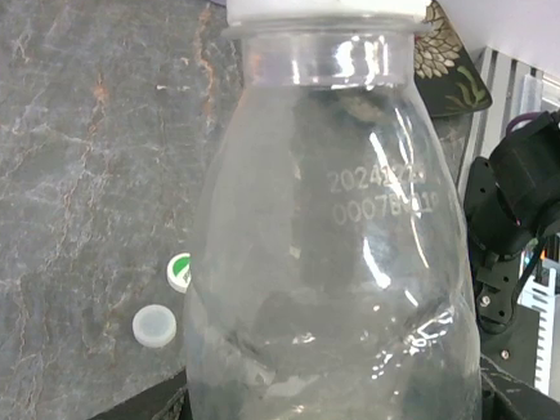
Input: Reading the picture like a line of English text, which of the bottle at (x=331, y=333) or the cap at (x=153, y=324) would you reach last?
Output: the bottle
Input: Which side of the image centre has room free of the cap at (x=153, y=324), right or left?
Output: right
